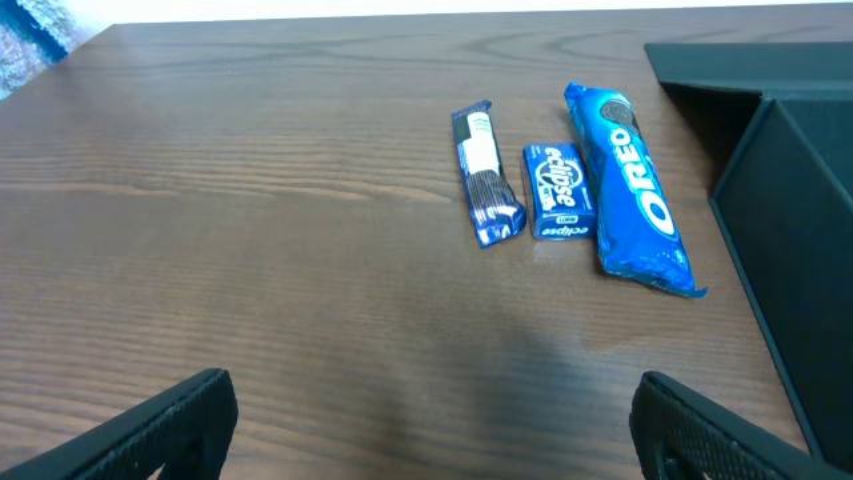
- from the fingertips, is the box at (561, 204) under 85 mm away
Yes or no?
- No
- For alignment with the glossy blue cookie packet at (641, 246), is a rightward move of the end effector required? Yes or no?
- Yes
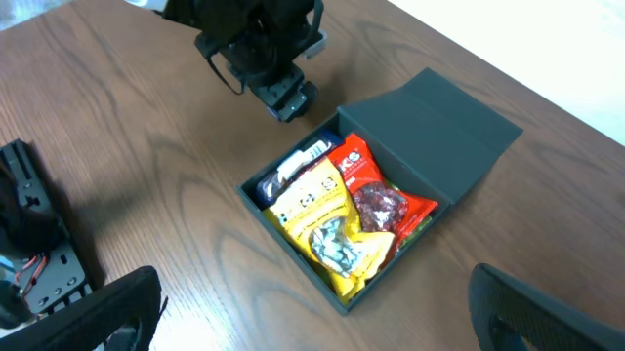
- from the fingertips, is the box at (437, 136) under 200 mm away
Yes or no?
- No
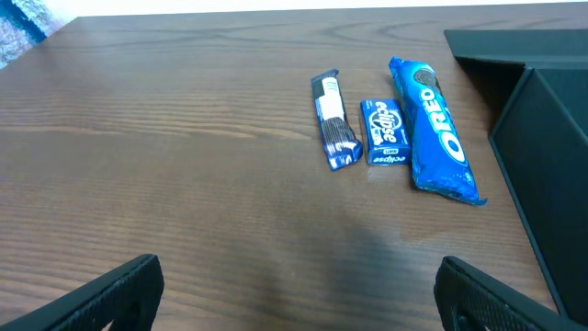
- from the fingertips, is the box at (387, 143) under 90 mm away
Yes or no?
- No
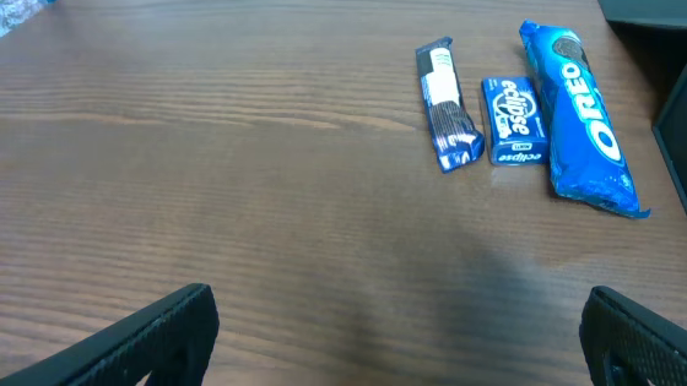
- from the fingertips, is the box at (517, 136) under 400 mm away
Yes or no?
- Yes
